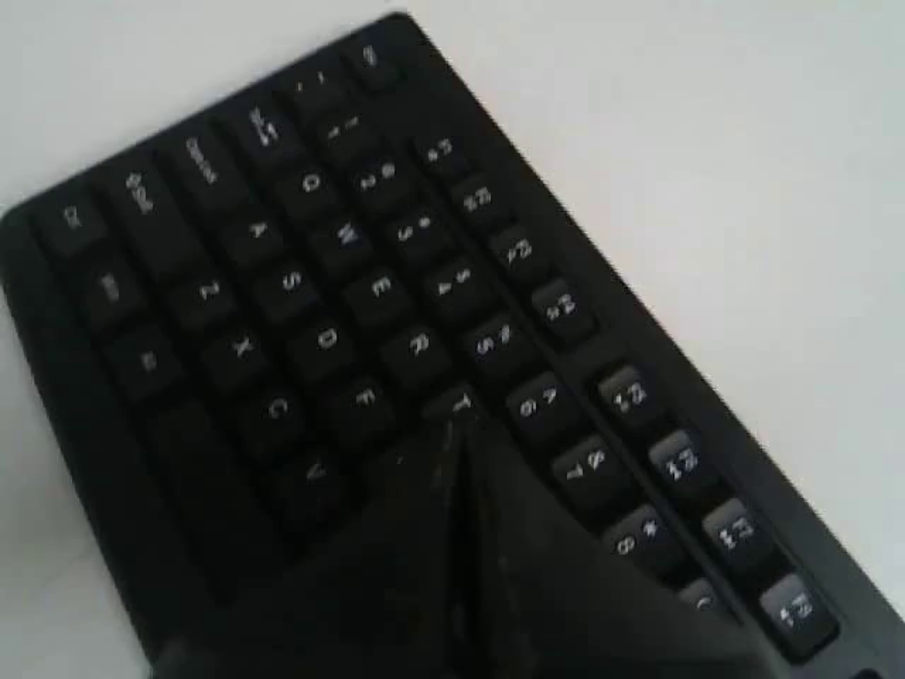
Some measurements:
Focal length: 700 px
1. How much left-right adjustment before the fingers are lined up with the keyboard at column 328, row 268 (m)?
Left 0.033 m
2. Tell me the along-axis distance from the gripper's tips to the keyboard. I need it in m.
About 0.073 m
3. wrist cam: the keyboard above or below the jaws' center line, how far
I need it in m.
Up 0.021 m
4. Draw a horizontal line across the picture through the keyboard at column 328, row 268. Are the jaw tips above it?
No
